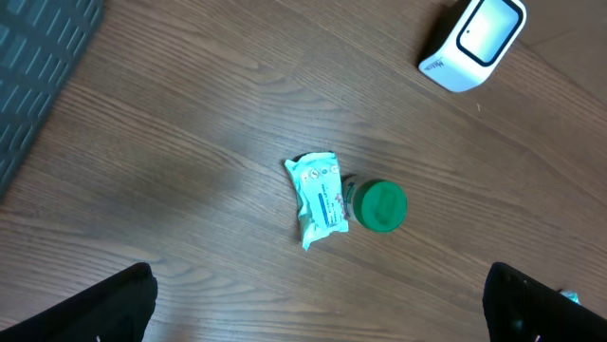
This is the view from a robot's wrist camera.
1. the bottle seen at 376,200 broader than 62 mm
yes
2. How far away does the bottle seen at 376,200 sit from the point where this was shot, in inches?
Around 15 in.
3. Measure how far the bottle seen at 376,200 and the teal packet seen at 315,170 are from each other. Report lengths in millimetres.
About 93 mm.
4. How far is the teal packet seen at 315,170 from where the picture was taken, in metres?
That's 0.42 m.
